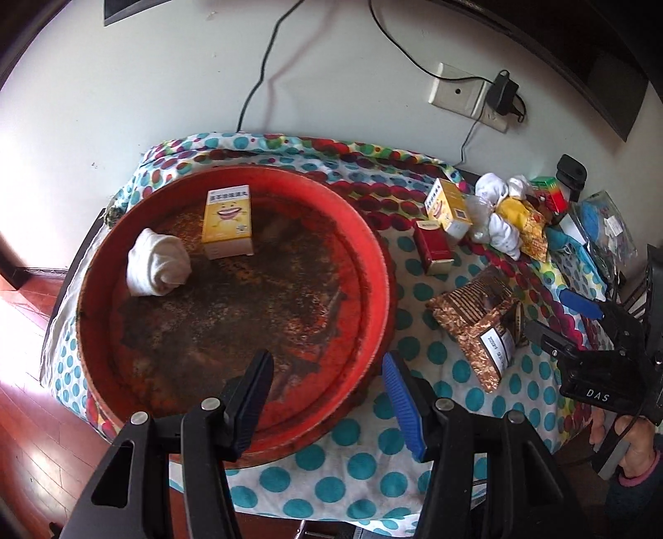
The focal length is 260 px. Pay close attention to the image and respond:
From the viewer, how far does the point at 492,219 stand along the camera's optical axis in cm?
29.3

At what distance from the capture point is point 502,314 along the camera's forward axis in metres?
0.202

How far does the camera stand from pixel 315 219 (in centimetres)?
30.3

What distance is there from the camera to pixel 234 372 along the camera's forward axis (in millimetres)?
201

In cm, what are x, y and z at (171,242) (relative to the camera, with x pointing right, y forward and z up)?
(-15.4, 21.5, 4.3)

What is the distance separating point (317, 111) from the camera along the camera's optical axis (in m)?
0.363

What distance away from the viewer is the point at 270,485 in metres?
0.154

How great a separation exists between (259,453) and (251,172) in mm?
308

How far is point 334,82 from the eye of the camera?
31.5cm

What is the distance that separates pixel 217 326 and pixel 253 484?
5.77 inches

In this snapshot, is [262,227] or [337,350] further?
[262,227]

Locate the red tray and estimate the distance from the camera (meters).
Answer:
[381,265], 0.234 meters

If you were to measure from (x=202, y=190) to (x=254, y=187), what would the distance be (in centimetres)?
7.1

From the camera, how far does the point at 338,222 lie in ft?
0.962

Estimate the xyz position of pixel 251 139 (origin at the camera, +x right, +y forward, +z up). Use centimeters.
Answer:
(-11.7, 33.3, 22.8)

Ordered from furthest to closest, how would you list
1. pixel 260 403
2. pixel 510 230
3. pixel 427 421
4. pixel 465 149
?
pixel 465 149 → pixel 510 230 → pixel 260 403 → pixel 427 421

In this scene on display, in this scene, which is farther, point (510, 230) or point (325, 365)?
point (510, 230)

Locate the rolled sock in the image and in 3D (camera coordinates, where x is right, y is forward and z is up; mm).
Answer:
[155, 263], at (-156, 192, 21)

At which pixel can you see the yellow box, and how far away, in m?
[226,222], 0.248 m

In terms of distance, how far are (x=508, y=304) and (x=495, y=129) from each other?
0.386 m
